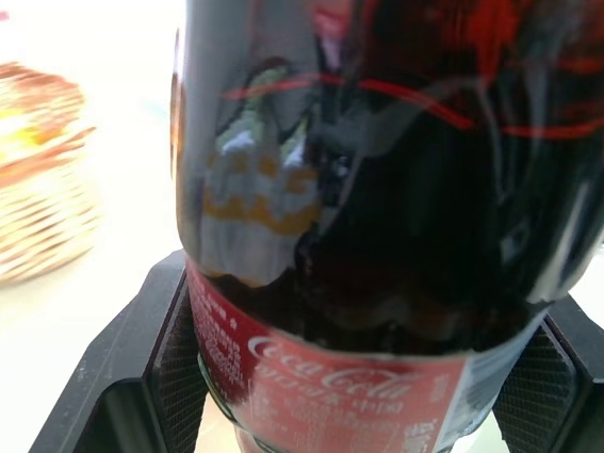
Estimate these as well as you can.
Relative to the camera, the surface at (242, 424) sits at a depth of 6.7 cm.
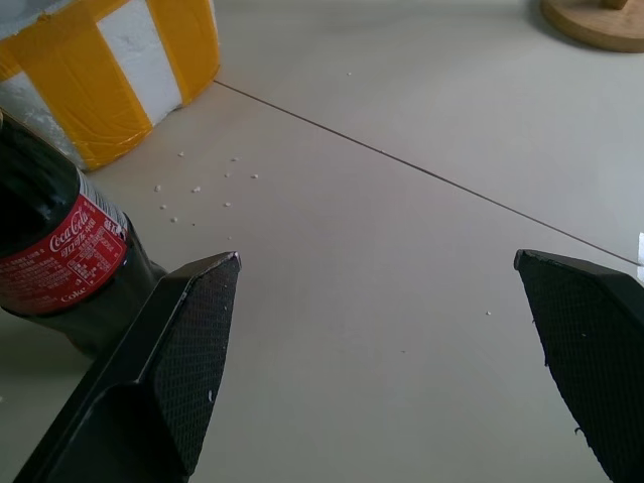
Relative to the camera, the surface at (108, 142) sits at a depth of 27.6 cm.
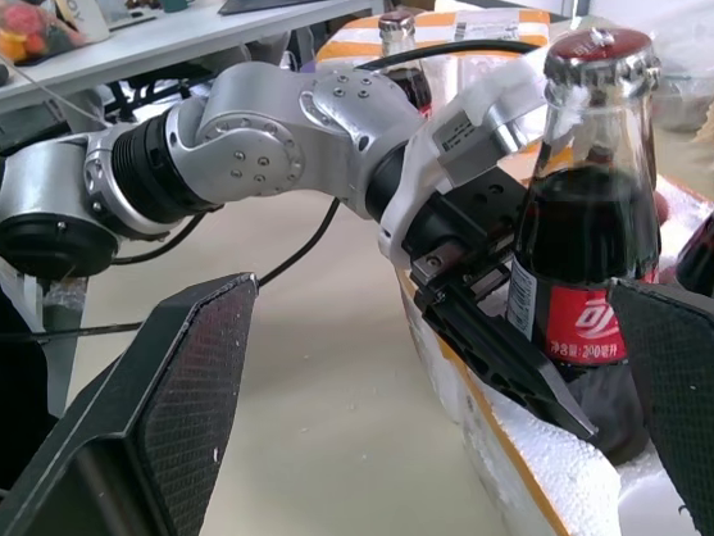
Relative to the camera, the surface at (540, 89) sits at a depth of 15.7 cm.
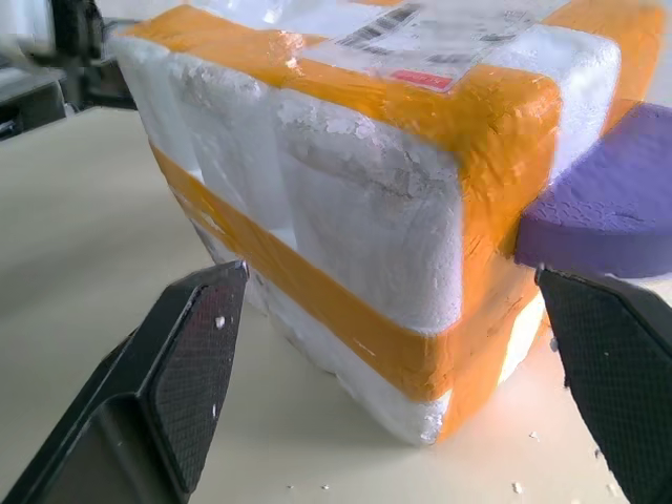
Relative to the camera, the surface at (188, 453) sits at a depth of 6.6 cm.
